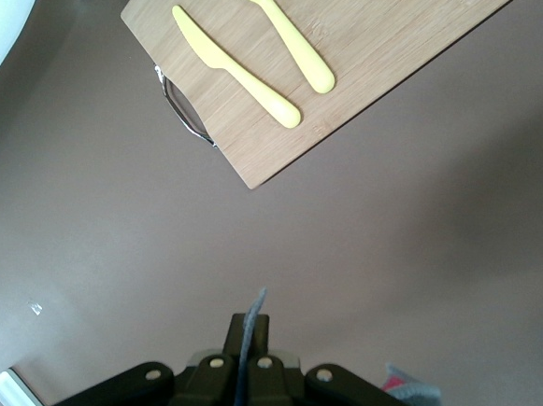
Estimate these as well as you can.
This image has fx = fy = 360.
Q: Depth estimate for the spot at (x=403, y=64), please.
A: Looks like 31.6 centimetres.
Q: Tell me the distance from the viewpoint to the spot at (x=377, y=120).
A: Depth: 34.7 centimetres.
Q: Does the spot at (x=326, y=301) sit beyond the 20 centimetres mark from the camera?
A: yes
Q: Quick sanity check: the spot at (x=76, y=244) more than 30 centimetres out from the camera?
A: yes
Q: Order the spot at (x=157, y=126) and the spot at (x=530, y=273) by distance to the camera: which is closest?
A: The spot at (x=530, y=273) is closer to the camera.
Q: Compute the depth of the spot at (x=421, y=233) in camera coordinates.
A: It's 36.6 centimetres away.
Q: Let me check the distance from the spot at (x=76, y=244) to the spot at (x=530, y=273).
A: 57.9 centimetres
